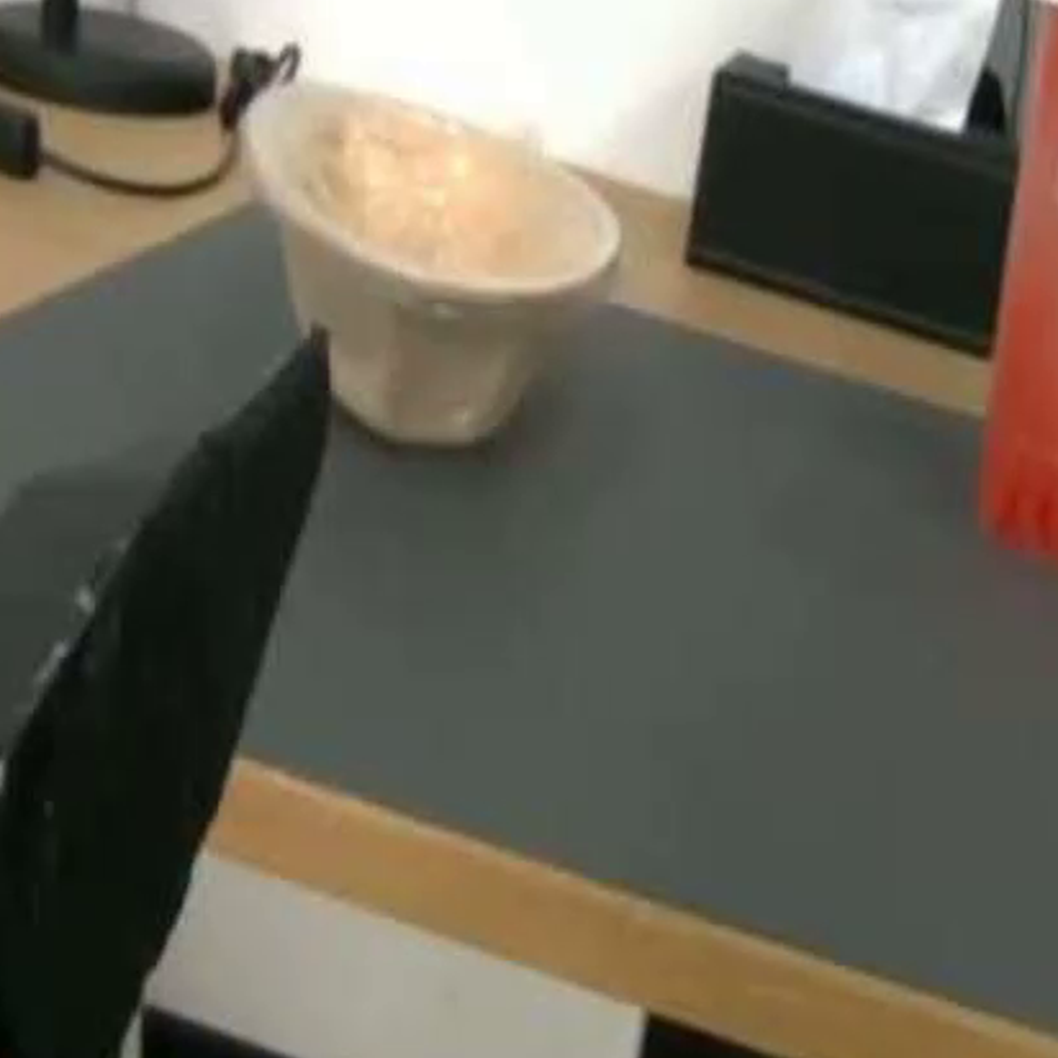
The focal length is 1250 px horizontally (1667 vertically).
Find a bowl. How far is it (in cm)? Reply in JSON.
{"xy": [424, 342], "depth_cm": 44.1}
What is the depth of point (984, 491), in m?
0.542
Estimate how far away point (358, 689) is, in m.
0.349
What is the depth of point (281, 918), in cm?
121.1
